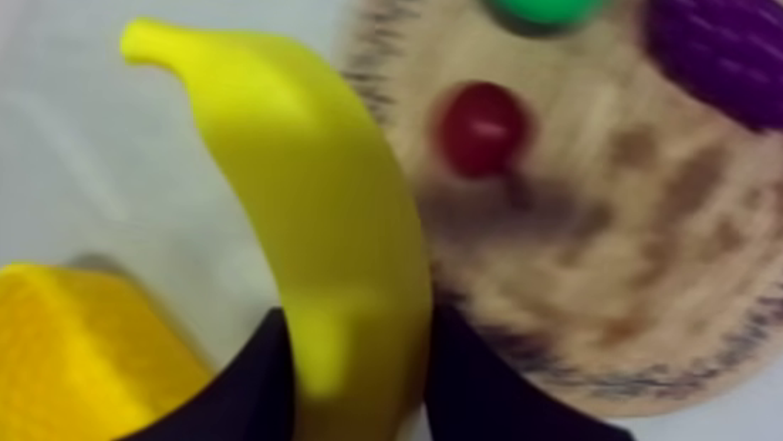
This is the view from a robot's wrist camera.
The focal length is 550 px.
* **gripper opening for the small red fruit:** 4.7 cm
